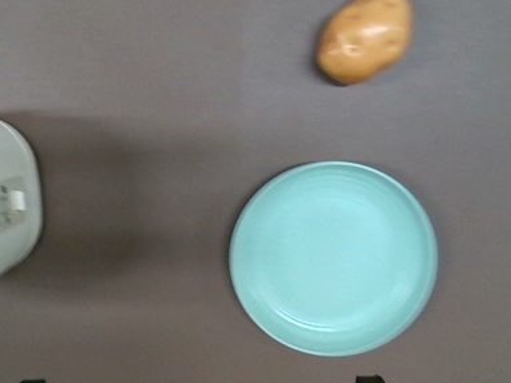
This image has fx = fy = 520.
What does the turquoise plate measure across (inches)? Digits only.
7.9
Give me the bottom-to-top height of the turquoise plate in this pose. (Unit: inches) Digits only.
0.8
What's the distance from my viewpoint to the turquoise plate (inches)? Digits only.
20.6
